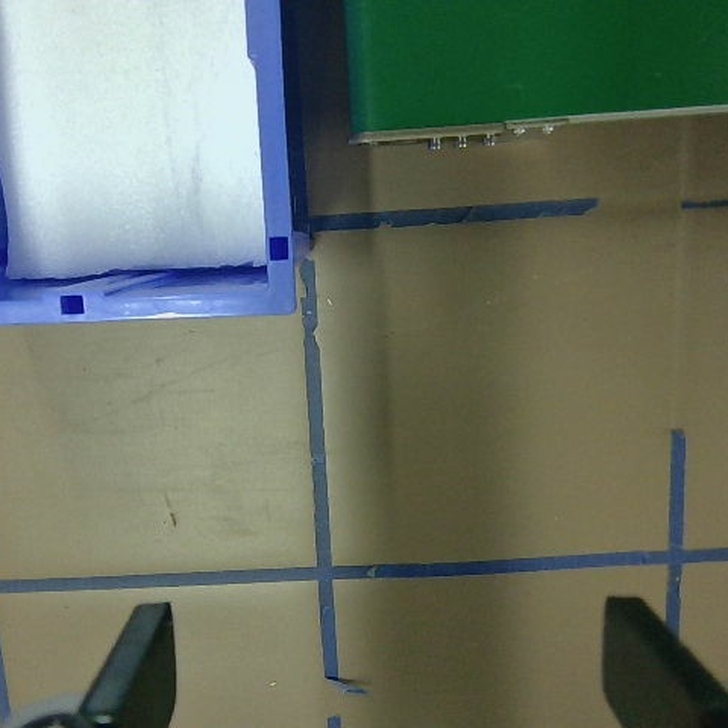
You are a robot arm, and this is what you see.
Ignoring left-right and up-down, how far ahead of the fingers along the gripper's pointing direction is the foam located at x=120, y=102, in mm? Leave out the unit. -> 266
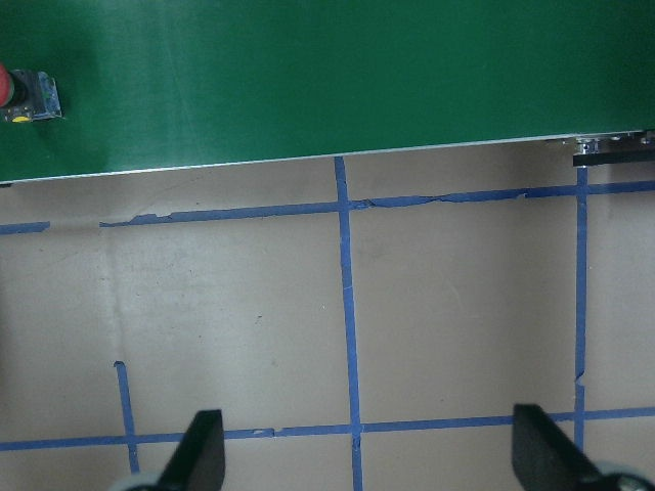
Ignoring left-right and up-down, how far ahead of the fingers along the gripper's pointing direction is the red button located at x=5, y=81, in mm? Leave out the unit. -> 210
